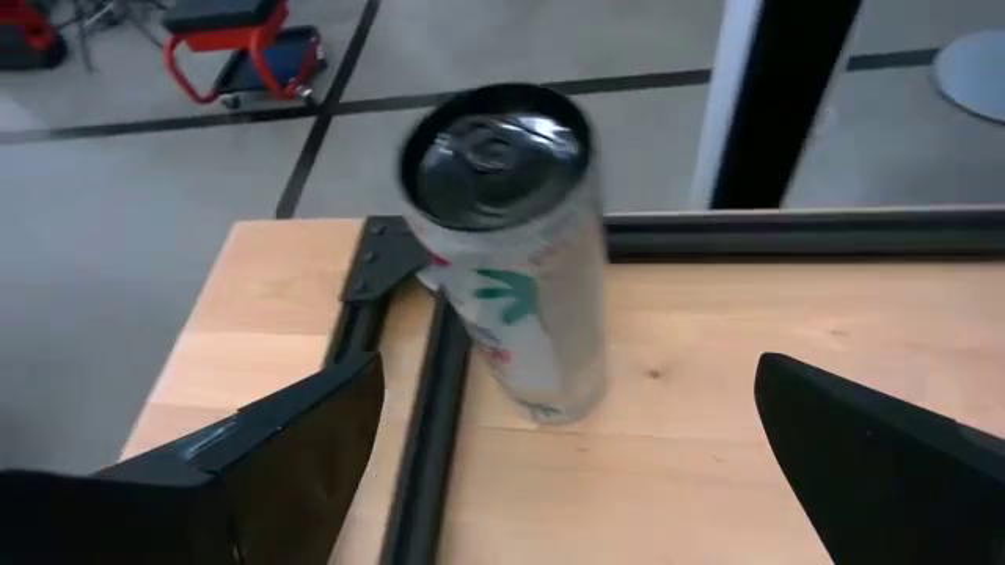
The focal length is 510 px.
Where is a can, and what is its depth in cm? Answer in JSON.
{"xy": [497, 170], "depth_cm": 14.4}
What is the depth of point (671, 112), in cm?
153.5
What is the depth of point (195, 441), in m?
0.066
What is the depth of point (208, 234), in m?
1.586
